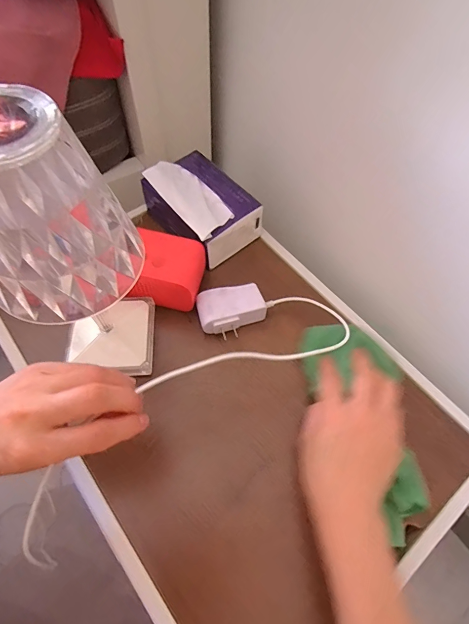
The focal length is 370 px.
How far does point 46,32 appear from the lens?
38.0 cm

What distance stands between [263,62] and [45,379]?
52.8 centimetres

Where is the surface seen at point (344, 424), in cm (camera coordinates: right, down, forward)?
(9.4, 9.6, 31.4)

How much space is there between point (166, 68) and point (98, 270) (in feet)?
1.18

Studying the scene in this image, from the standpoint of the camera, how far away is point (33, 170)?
0.18 metres

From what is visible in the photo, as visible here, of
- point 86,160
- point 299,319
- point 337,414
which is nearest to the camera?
point 86,160

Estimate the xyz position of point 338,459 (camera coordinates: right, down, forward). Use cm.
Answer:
(8.6, 12.2, 30.1)

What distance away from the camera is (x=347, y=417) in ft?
1.04

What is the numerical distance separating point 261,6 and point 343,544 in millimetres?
602

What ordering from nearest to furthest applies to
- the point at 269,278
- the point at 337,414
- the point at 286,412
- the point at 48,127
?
1. the point at 48,127
2. the point at 337,414
3. the point at 286,412
4. the point at 269,278

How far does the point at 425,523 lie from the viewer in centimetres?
33.4

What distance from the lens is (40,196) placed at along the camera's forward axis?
188 millimetres

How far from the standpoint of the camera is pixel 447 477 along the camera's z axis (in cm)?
35.4

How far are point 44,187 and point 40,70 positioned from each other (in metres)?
0.31

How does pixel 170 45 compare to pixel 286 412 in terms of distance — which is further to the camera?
pixel 170 45

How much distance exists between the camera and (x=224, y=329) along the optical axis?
1.326ft

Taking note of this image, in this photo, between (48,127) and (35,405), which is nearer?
(48,127)

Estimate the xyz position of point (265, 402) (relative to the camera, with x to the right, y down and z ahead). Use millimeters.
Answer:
(32, 94, 378)

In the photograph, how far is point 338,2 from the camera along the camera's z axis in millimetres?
488

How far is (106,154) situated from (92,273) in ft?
1.22

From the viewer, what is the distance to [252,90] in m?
0.57

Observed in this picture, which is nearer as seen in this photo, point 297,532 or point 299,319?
point 297,532

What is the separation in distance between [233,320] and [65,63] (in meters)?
0.34
